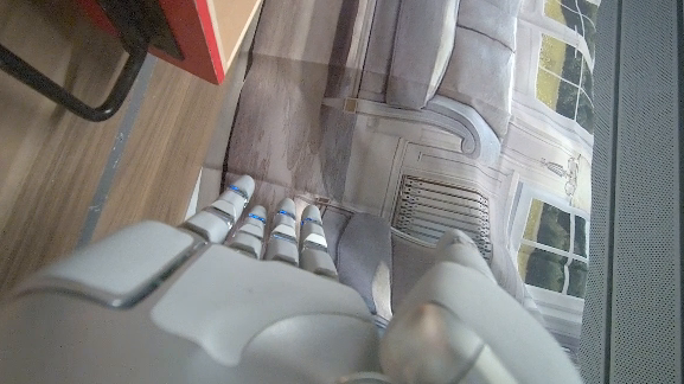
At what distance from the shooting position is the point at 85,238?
8.45 inches

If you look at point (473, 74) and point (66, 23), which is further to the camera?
point (473, 74)

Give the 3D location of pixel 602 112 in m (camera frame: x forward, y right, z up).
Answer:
(1.326, 1.212, 0.344)

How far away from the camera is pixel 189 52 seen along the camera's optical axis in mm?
158

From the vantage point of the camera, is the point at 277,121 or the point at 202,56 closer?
the point at 202,56

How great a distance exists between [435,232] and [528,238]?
223 millimetres

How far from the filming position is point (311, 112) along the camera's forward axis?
0.536 m

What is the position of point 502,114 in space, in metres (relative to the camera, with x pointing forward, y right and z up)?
(0.549, 0.315, 0.142)

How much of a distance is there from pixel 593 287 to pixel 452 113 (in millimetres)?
1185

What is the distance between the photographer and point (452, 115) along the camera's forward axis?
516mm

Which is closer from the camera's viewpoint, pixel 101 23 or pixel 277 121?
pixel 101 23

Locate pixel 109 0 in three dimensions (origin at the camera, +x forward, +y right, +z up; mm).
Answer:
(126, -117, 89)

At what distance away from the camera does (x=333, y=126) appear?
0.529 m

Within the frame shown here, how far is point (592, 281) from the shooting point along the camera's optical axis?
46.59 inches

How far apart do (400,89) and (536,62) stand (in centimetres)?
33.2

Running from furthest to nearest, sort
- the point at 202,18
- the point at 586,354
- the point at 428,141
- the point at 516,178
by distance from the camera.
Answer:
1. the point at 586,354
2. the point at 516,178
3. the point at 428,141
4. the point at 202,18

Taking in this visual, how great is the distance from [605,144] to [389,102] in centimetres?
134.0

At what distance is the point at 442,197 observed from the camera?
1.652 ft

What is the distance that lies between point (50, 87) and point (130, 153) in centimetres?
15.0

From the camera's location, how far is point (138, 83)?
0.233 metres

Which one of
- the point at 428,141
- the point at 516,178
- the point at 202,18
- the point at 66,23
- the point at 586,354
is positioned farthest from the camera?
the point at 586,354

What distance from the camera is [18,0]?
0.124 metres

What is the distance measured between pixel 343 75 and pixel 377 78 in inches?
2.63
